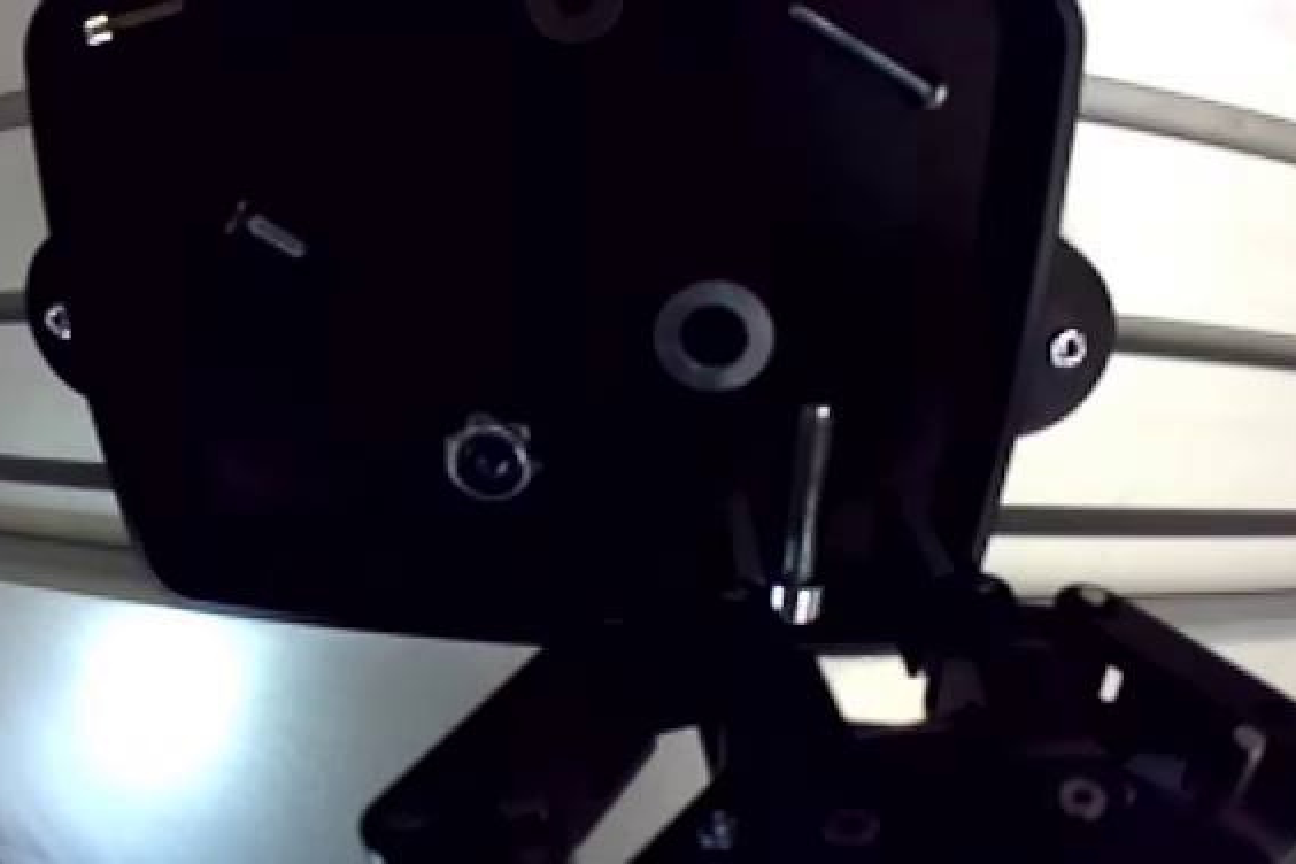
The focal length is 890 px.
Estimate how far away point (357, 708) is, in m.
0.226
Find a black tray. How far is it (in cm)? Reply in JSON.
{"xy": [384, 276], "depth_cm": 16.4}
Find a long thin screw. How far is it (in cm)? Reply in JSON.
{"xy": [867, 51], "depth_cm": 14.1}
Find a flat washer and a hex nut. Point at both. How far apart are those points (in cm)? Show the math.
Flat washer: pixel (713, 334), depth ≈ 17.0 cm
Hex nut: pixel (490, 456), depth ≈ 17.9 cm
Gap in the image plane ≈ 5.1 cm
Depth gap = 17.9 - 17.0 = 0.9 cm
Total distance = sqrt(gap in the image plane^2 + depth gap^2) = sqrt(5.1^2 + 0.9^2) = 5.2 cm
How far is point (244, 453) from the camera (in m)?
0.180
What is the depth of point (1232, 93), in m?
0.144
